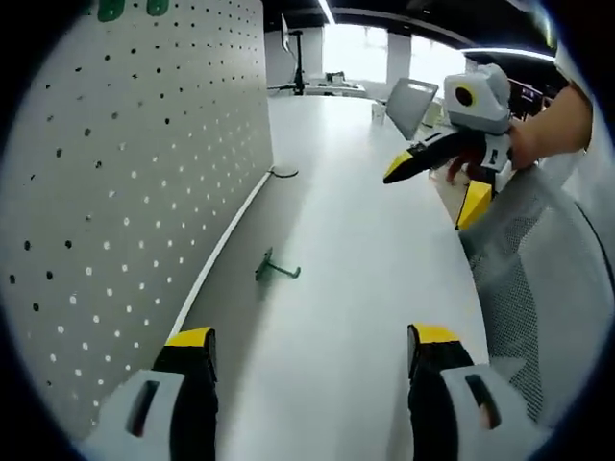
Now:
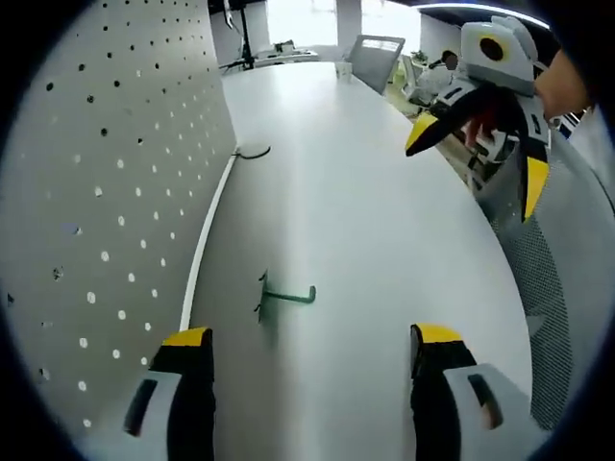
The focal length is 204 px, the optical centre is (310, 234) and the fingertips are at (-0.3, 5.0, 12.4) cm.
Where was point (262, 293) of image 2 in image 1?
[264, 262]
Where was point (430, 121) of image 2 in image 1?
[406, 157]
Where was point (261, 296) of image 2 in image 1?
[263, 264]
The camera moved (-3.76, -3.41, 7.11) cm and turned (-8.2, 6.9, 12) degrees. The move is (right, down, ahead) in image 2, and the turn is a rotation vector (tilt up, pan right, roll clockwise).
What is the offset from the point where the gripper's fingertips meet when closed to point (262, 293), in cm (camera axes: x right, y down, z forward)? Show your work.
Same point in image 1: (264, 262)
Lens distortion: small
With the camera's turn undone = (264, 262) rotated by (8.2, -6.9, -12) degrees = (242, 245)
Shift in y = 245 - 293 = -48 px
Pixels from centre = 245 - 234 = 11 px
Depth = (focal length * move down - pixels from centre * move ahead) / shift = (204 * (-3.41) - 11 * 7.11) / (-48) = (-695.64 - 78.21) / (-48) = -773.85 / (-48) = 16.1 cm
Right of the camera ~ -4.0 cm
Down from the camera ~ 4.8 cm
From the fingertips = (right, down, depth) - fingertips = (-4.0, 4.8, 16.1) - (-0.3, 5.0, 12.4) = (-3.7, -0.2, 3.7) cm
Is that point where the fingertips would close? no
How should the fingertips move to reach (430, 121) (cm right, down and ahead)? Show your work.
Same point in image 1: (406, 157)
Lens distortion: too large to triangulate
Depth ~ 14.1 cm
Right of the camera ~ 11.1 cm
Down from the camera ~ -10.4 cm
From the fingertips = (right, down, depth) - fingertips = (11.1, -10.4, 14.1) - (-0.3, 5.0, 12.4) = (11.4, -15.4, 1.7) cm
Is that point where the fingertips would close? no
